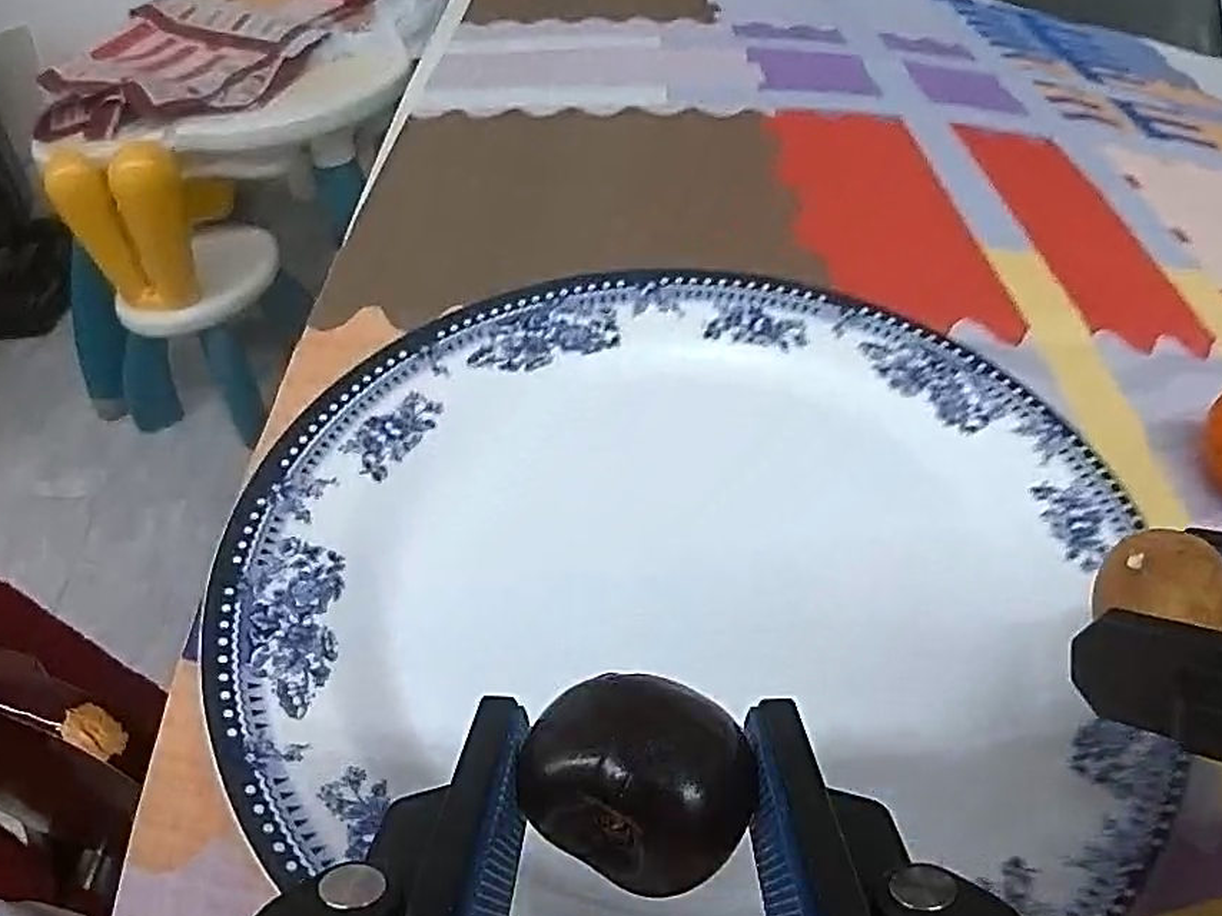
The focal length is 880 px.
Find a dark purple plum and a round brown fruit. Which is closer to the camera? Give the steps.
Dark purple plum: pixel (637, 785), depth: about 10.1 cm
Round brown fruit: pixel (1164, 584), depth: about 12.6 cm
Compare the depths: 10.1 < 12.6
Answer: dark purple plum
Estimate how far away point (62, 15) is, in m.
1.25
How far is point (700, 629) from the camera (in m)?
0.19
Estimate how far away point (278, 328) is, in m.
1.34
